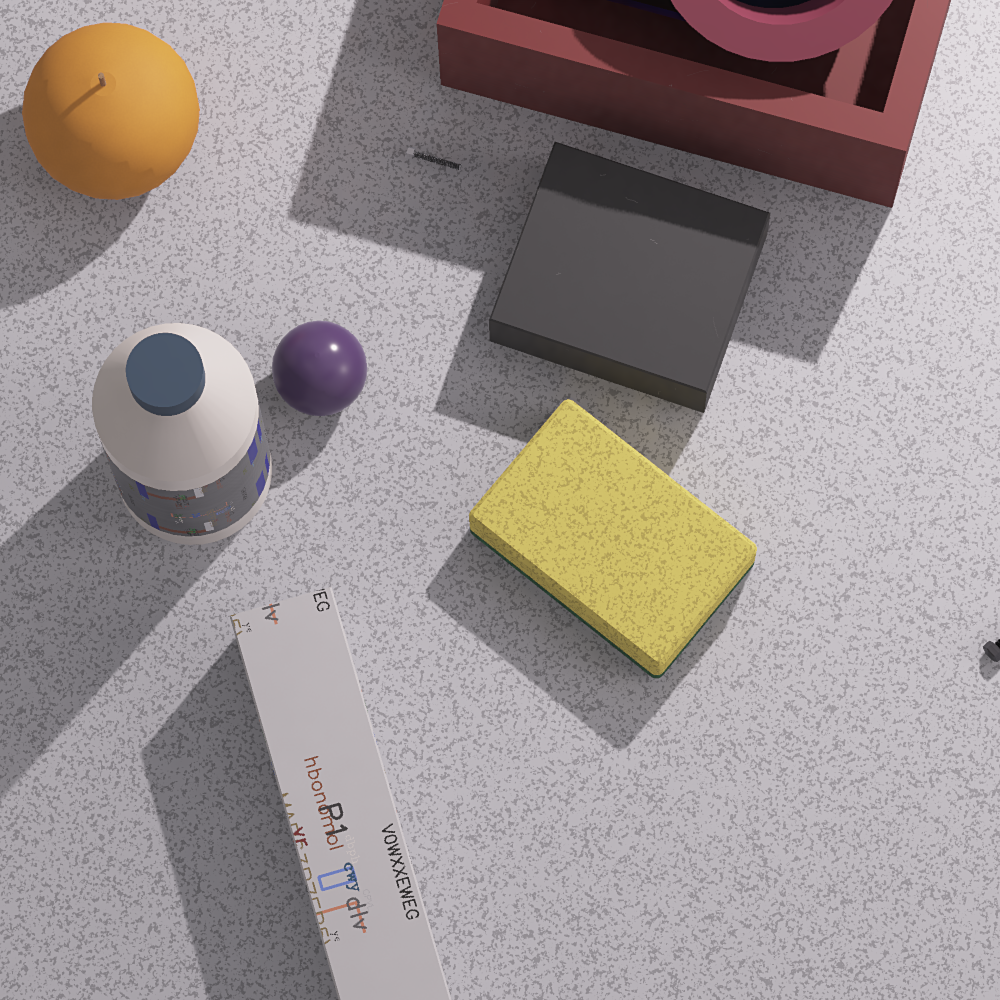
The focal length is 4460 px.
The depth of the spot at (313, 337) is 1.84 m.
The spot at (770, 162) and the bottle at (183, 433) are 0.30 m apart.
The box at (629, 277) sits 1.85 m from the camera.
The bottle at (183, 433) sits 1.74 m from the camera.
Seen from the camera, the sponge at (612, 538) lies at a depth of 1.83 m.
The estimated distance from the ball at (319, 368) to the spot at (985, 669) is 0.30 m.
